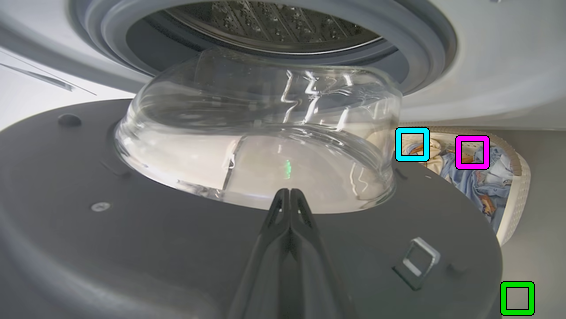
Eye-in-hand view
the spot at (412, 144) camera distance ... 0.48 metres
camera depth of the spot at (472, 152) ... 0.42 metres
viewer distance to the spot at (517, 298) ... 0.38 metres
